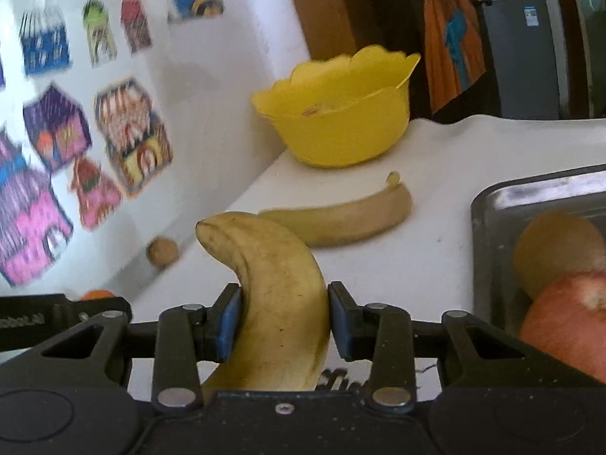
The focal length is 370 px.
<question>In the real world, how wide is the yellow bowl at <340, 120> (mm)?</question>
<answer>Roughly 164 millimeters.</answer>
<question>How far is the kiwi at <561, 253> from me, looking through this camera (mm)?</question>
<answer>Roughly 152 millimeters.</answer>
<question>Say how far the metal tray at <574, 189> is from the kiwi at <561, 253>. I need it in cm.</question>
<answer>Roughly 13.8 centimeters.</answer>
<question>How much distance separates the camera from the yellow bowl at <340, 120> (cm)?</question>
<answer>Roughly 38.1 centimeters.</answer>
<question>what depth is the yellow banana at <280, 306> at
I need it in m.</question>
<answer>Roughly 0.119 meters.</answer>
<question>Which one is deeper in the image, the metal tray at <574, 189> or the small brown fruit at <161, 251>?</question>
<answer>The small brown fruit.</answer>
